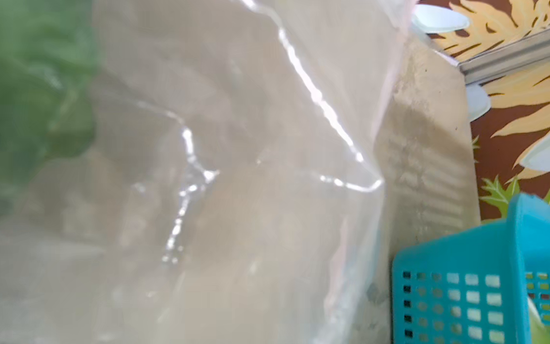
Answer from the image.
1. Let me check the distance from point (x=522, y=221) to point (x=425, y=125).
A) 195 mm B) 109 mm
A)
2. Measured from the camera, is point (x=425, y=125) farther than point (x=502, y=50)?
A) Yes B) No
B)
3. How far is point (x=402, y=343) from point (x=439, y=190)?
A) 290 mm B) 186 mm C) 450 mm D) 120 mm
B)
4. Which one is more in the foreground, point (x=468, y=185) or point (x=522, y=221)?
A) point (x=522, y=221) B) point (x=468, y=185)
A)
